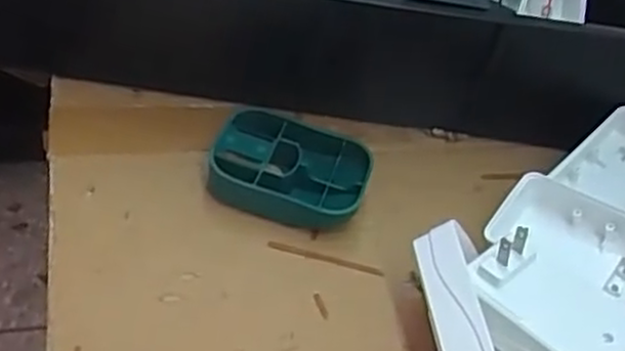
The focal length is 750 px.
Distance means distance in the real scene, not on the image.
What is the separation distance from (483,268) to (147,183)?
201mm

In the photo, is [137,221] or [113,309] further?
[137,221]

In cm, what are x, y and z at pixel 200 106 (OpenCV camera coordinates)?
(-7.5, -4.6, 49.6)

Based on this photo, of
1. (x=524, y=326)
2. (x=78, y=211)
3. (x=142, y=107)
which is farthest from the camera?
(x=142, y=107)

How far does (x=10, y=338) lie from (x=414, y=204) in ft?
3.013

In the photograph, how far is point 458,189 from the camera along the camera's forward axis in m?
0.491

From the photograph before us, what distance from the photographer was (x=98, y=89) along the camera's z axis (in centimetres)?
49.3

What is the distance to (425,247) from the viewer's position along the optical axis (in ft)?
1.280

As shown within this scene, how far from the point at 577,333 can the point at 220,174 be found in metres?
0.209

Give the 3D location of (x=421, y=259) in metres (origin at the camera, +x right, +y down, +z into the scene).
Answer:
(0.057, 0.044, 0.389)

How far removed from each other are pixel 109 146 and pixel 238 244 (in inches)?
4.21

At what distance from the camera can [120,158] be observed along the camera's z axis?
0.457m

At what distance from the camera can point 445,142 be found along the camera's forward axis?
51.6 cm

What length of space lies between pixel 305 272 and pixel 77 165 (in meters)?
0.153

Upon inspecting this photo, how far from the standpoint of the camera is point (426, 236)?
39.2cm

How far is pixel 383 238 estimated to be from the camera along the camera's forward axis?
0.446m

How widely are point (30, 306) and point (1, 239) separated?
15.3cm

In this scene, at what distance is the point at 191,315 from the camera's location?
1.275 feet

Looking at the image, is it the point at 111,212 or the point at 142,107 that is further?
the point at 142,107

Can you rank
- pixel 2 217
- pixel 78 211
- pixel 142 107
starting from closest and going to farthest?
pixel 78 211
pixel 142 107
pixel 2 217

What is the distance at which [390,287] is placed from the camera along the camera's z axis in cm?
42.4

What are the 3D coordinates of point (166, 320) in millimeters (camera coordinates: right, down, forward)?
(-75, 75, 384)

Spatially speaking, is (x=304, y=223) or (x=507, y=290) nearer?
(x=507, y=290)
